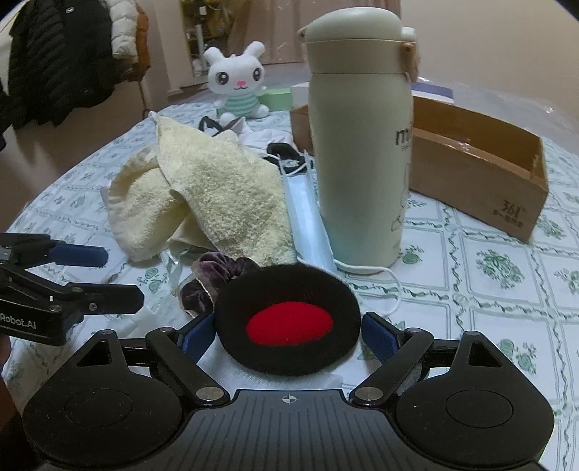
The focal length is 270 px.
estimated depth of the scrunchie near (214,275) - 163 millimeters
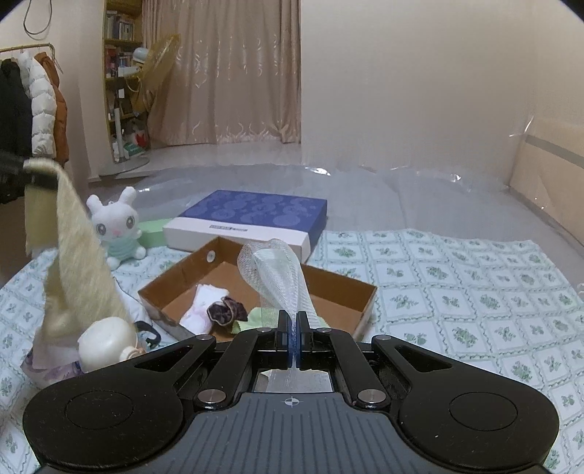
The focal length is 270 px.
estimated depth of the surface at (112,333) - 184 millimeters
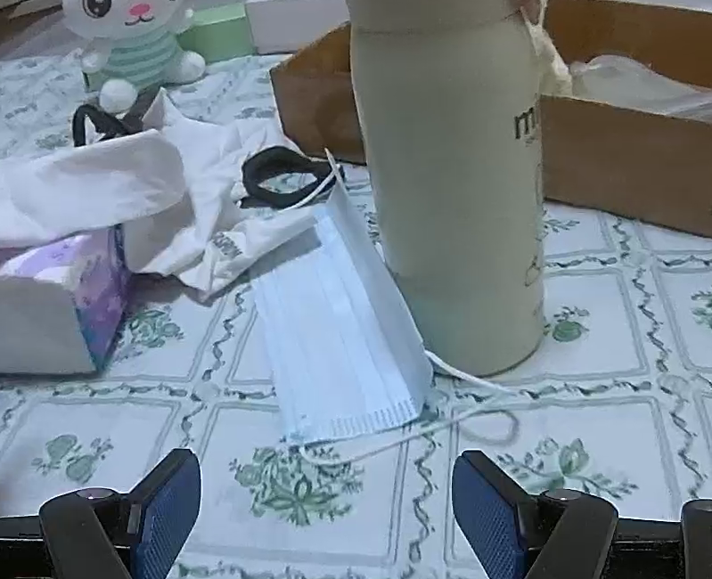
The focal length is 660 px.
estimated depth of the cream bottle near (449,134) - 218 millimeters
